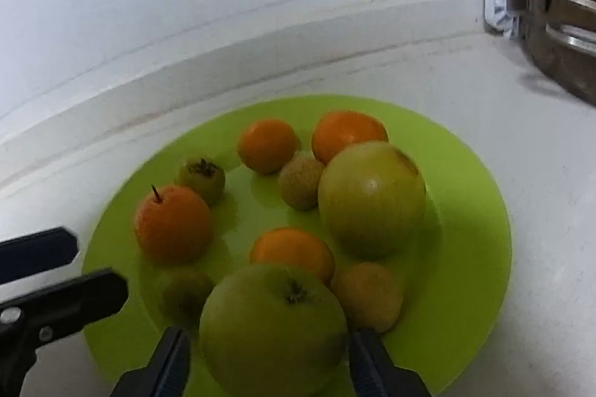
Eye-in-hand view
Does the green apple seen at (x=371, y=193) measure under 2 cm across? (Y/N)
N
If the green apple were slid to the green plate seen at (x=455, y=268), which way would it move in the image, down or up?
down
